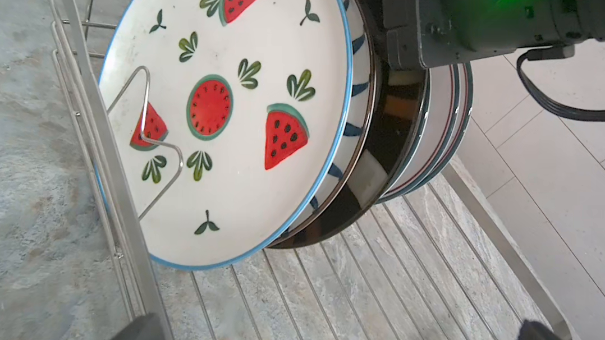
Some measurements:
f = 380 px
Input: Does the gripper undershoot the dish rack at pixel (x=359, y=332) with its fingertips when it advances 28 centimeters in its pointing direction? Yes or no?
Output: No.
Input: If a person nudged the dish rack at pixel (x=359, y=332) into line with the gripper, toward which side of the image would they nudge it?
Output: left
